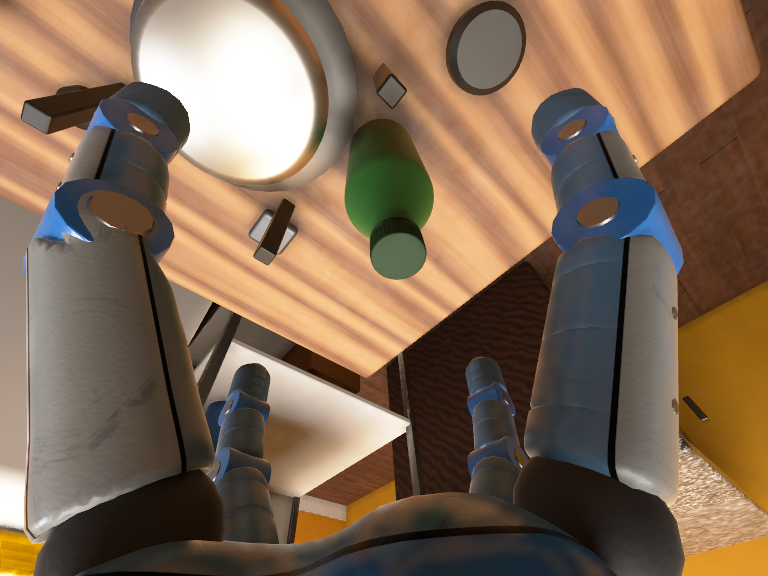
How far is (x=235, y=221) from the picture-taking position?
0.39m

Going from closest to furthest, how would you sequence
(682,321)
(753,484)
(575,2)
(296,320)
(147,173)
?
(147,173)
(575,2)
(296,320)
(753,484)
(682,321)

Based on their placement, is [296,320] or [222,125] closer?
[222,125]

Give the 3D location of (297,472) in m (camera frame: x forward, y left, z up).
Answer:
(1.074, 0.284, -0.605)

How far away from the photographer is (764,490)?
1.31 m

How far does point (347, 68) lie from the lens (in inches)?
11.20

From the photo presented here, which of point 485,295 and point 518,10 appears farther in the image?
point 485,295

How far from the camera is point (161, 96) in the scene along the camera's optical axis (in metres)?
0.09

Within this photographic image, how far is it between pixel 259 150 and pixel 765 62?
1.67m

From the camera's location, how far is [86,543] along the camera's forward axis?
0.113ft

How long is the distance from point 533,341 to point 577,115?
1.27 metres

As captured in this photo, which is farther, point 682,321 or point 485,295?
point 682,321

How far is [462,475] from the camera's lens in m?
1.16

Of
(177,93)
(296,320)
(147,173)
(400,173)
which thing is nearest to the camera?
(147,173)

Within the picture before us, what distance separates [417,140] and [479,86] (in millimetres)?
75

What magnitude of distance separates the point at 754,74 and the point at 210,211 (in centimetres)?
58.4

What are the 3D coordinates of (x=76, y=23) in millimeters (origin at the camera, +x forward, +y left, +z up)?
(274, 258, 222)

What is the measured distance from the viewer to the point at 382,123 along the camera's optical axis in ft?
1.01

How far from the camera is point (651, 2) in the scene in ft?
0.94

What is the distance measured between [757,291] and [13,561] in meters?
2.65

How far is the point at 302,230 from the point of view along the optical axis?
40.1 cm

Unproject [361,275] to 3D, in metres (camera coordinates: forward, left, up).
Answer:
(0.447, 0.031, 0.017)

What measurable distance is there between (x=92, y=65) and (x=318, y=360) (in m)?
0.86
